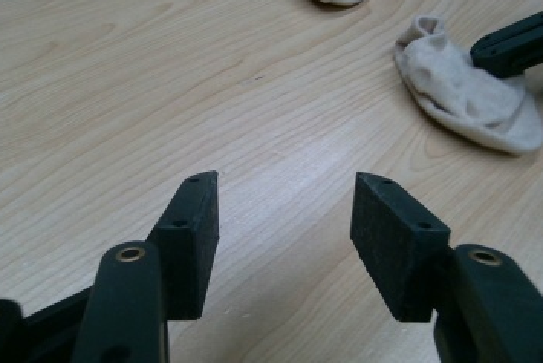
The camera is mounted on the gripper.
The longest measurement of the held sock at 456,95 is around 11.1 cm.
